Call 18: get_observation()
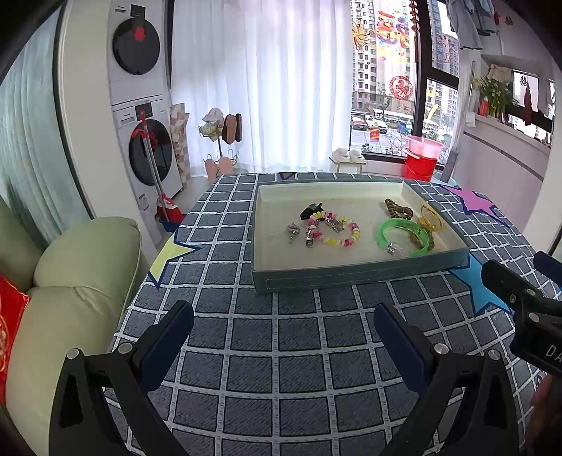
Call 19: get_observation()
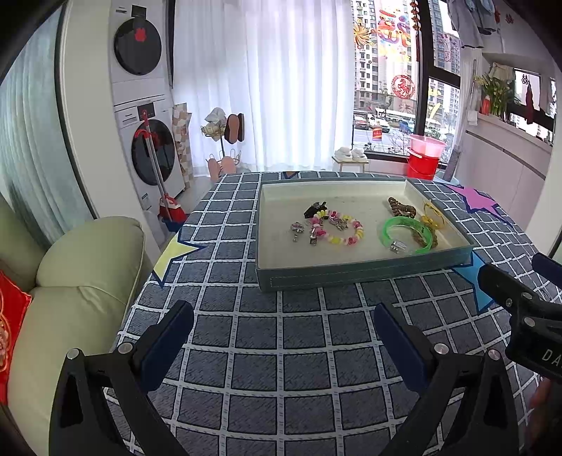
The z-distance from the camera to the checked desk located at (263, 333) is 18.5 centimeters.
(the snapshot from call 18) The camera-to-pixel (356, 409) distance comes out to 12.3 centimeters.
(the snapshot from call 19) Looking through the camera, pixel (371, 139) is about 178.8 centimeters away.
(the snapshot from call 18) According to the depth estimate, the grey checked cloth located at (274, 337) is 18.3 centimeters from the camera.
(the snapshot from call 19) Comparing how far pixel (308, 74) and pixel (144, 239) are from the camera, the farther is pixel (308, 74).
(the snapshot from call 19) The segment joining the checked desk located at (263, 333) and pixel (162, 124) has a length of 172.3 centimeters.
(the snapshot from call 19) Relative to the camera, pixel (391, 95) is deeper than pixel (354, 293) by 127.8 centimeters.
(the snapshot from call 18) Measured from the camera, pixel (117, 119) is 83.8 centimeters away.
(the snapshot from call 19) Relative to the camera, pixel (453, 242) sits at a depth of 25.4 centimeters.
